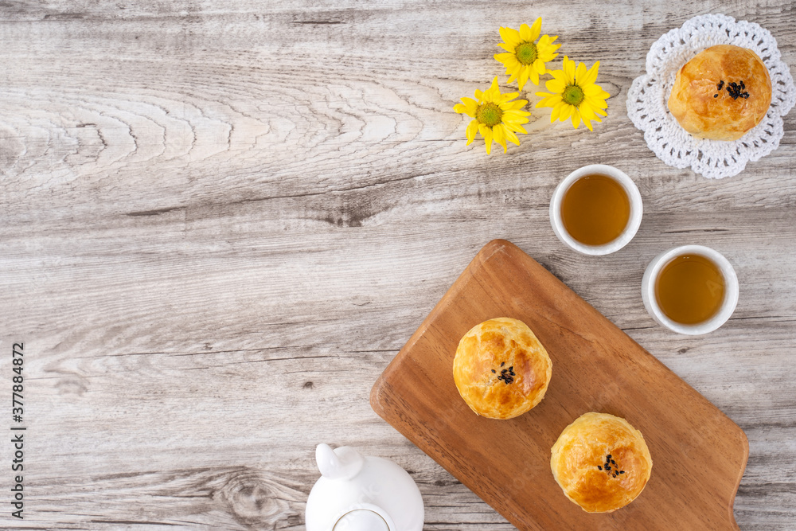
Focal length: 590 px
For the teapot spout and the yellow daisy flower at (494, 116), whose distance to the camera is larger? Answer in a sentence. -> Seen from the camera, of the teapot spout and the yellow daisy flower at (494, 116) the further one is the yellow daisy flower.
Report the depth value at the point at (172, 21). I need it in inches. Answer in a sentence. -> The depth of the point at (172, 21) is 16.0in.
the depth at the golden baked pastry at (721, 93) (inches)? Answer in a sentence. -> The camera sees the golden baked pastry at (721, 93) at a depth of 13.8in.
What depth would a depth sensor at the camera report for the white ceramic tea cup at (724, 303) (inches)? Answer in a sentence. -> The white ceramic tea cup at (724, 303) sits 14.4in from the camera.
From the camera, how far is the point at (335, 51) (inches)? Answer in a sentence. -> The distance from the camera to the point at (335, 51) is 15.9in.
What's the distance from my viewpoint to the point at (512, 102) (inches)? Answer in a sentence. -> The photo places the point at (512, 102) at a depth of 15.4in.
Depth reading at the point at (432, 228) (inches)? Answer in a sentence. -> In camera coordinates, the point at (432, 228) has a depth of 15.9in.
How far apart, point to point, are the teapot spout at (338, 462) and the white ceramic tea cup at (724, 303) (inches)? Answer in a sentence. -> The straight-line distance between the teapot spout at (338, 462) and the white ceramic tea cup at (724, 303) is 10.1in.
